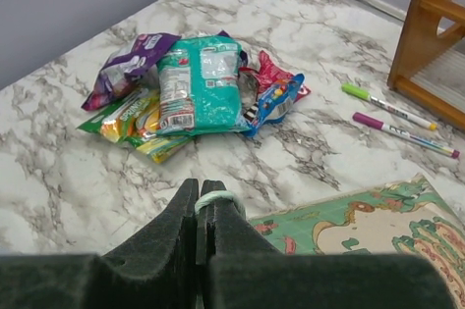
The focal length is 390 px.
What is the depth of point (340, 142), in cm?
53.3
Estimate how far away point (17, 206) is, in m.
0.540
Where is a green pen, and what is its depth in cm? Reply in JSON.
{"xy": [350, 88], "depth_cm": 58.1}
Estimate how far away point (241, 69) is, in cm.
58.5
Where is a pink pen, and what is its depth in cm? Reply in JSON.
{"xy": [361, 118], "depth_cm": 54.5}
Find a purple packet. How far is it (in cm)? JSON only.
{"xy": [125, 68], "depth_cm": 55.1}
